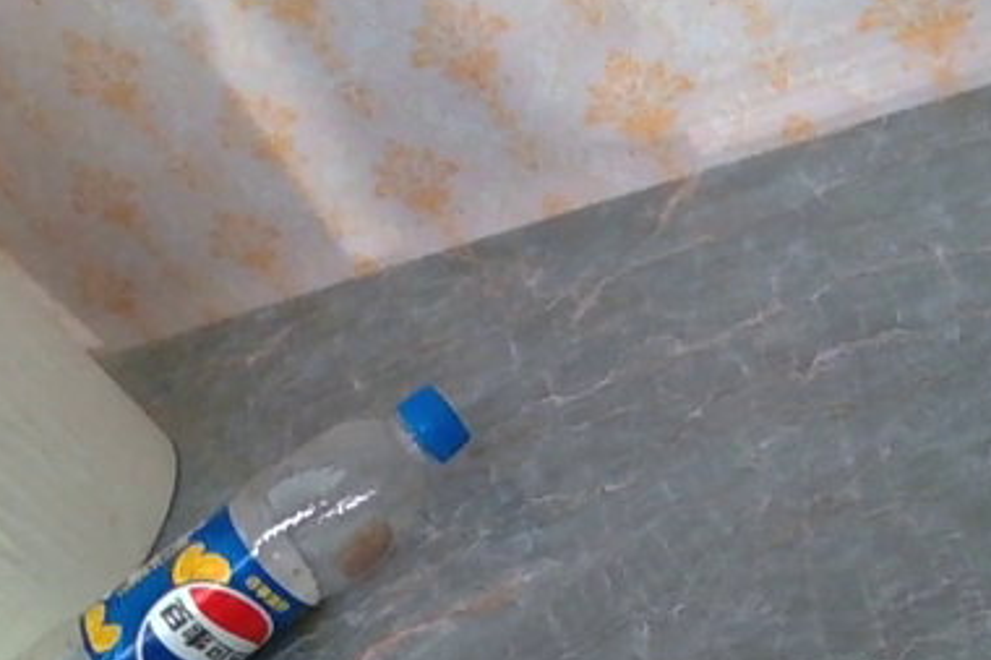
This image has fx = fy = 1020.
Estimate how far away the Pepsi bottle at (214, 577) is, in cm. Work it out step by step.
Real size: about 5.3 cm
Edges: (184, 537), (264, 643)
Apparent size = sqrt((264 - 184)^2 + (643 - 537)^2) = 133 px
Distance = focal length * real size / apparent size = 1020 * 5.3 / 133 = 40.6 cm
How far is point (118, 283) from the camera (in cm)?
71.3
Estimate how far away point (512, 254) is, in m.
0.551
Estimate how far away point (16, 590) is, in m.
0.483
